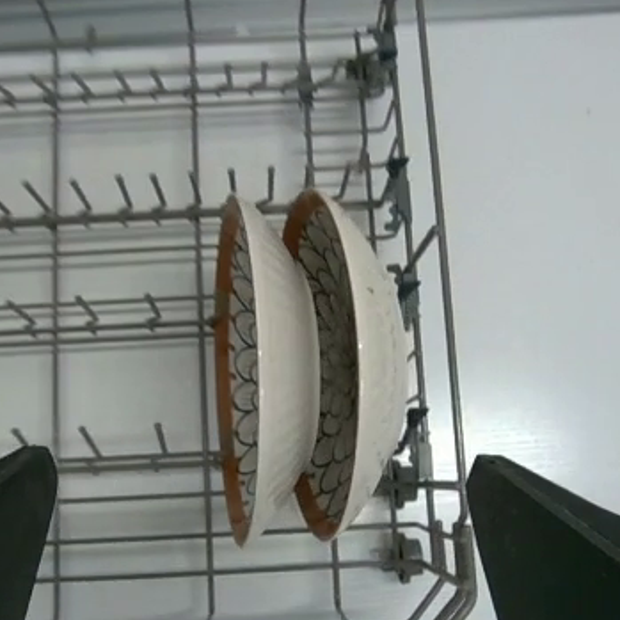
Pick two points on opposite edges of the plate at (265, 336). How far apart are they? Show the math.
Real size ≈ 15.6 cm
Edges: (258, 212), (274, 514)
Apparent size = √((274 − 258)² + (514 − 212)²) = 302 px
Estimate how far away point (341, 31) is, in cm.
57.8
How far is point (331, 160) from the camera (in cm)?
55.7
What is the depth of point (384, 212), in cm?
54.7
